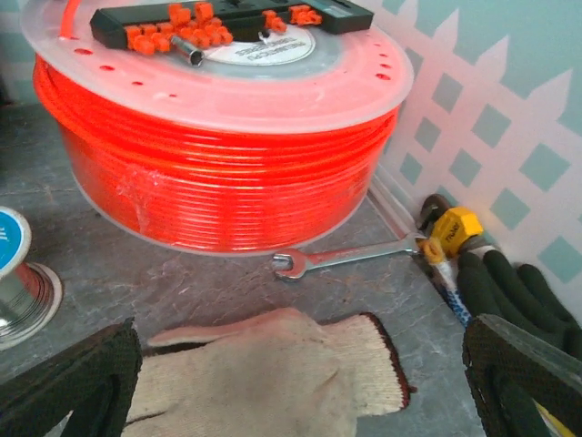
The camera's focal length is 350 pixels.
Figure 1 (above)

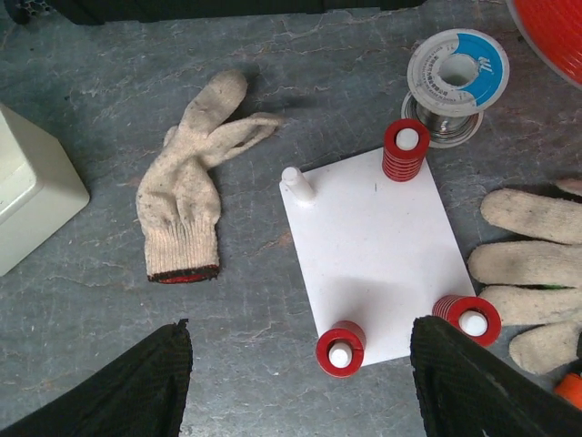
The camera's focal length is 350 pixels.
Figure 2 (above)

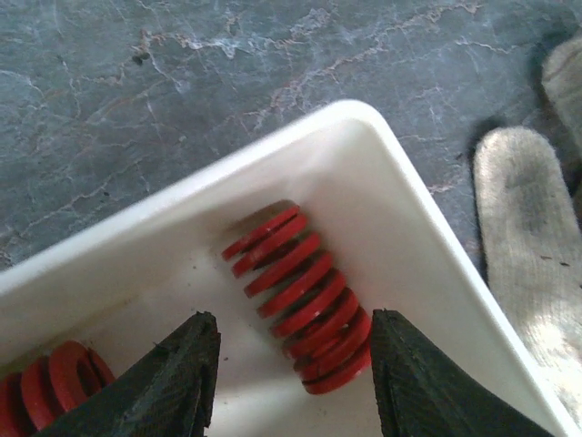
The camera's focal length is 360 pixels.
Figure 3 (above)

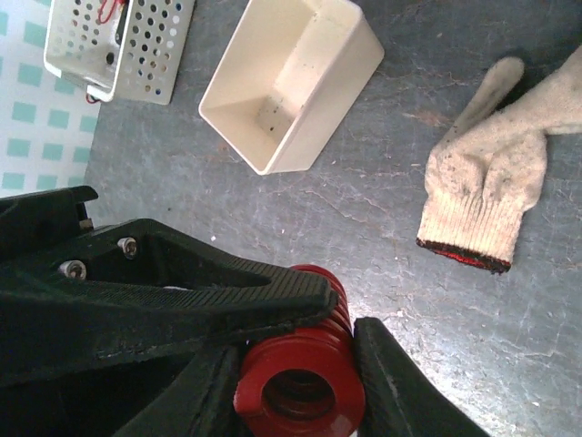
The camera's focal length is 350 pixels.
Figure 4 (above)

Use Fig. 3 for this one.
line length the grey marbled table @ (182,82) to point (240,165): 9.4 cm
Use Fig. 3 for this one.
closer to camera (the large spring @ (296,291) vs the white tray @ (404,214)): the white tray
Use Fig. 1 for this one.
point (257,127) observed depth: 20.3 cm
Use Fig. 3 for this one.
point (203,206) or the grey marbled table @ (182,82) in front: point (203,206)
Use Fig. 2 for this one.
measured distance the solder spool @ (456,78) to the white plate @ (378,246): 13.2 cm
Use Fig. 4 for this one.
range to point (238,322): 8.1 cm
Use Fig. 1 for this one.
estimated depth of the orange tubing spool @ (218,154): 21.5 cm
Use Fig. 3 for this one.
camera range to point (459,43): 17.2 cm
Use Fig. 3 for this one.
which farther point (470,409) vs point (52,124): point (52,124)
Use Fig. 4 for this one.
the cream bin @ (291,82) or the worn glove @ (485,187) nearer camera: the worn glove
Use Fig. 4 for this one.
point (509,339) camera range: 25.7 cm
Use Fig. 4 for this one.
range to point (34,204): 10.7 cm
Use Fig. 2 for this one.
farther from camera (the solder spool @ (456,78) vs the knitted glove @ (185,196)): the knitted glove
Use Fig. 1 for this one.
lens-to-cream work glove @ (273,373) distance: 19.1 cm
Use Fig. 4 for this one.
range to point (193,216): 45.2 cm
